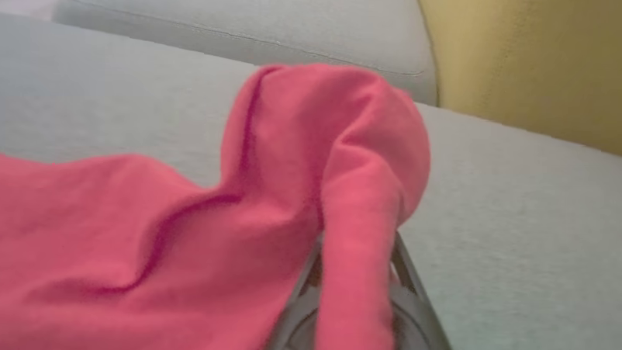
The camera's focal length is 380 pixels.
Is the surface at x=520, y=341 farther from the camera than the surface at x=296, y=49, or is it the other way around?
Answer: the surface at x=296, y=49
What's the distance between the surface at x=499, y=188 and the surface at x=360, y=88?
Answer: 20.6cm
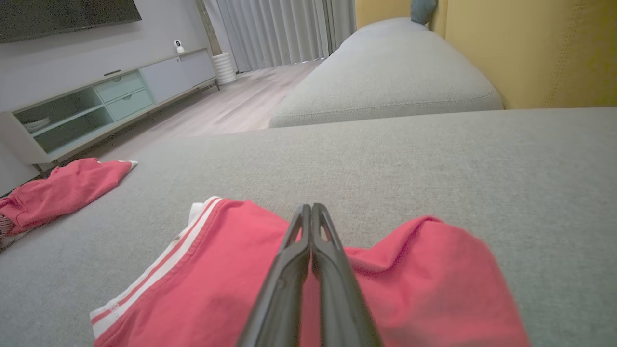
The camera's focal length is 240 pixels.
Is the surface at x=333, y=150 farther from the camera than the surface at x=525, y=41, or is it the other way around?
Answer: the surface at x=525, y=41
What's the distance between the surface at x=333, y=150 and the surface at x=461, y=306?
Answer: 23.1cm
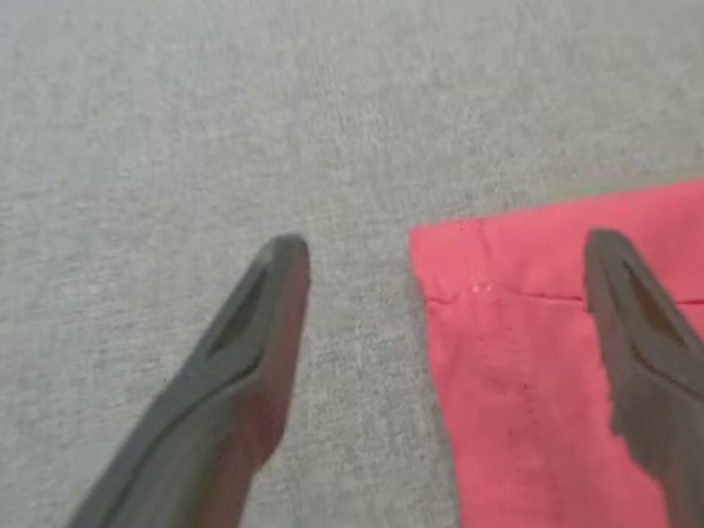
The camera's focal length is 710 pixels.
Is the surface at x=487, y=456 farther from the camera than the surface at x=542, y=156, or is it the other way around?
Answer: the surface at x=542, y=156
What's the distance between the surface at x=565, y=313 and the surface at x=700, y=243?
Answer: 3.7cm
